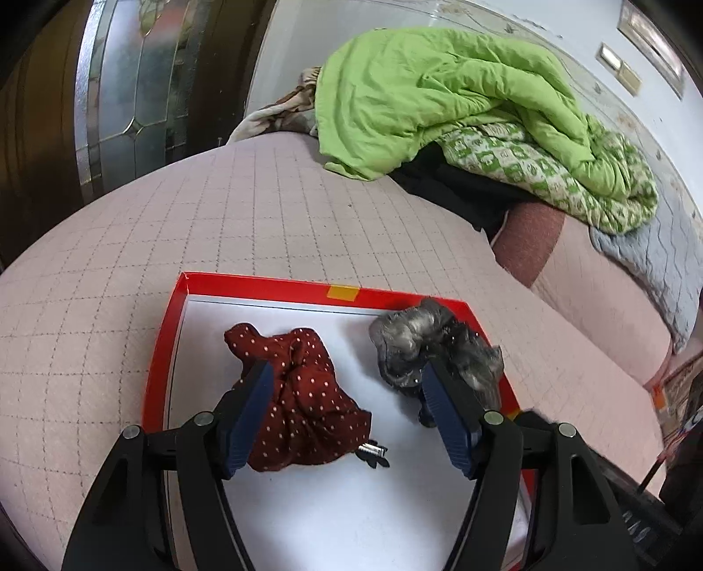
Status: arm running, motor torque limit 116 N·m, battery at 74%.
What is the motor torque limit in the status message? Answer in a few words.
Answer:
116 N·m
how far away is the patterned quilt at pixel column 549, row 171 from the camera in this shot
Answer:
376 mm
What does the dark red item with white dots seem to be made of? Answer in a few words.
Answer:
Fabric
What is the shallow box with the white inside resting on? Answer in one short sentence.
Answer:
The box is resting on a pale bed-like surface with a stitched grid pattern.
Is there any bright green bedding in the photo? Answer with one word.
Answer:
Yes
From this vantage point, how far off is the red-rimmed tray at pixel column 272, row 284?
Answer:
195 mm
